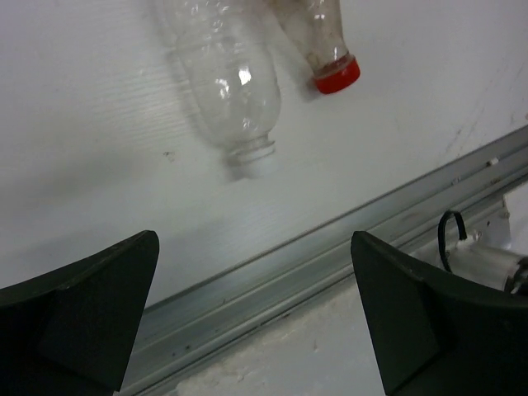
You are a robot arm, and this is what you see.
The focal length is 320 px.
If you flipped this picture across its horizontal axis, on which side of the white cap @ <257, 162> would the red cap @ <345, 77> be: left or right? Right.
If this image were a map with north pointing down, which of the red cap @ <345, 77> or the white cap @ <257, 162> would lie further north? The white cap.
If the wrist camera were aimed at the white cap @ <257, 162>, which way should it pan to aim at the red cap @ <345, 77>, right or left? Right.
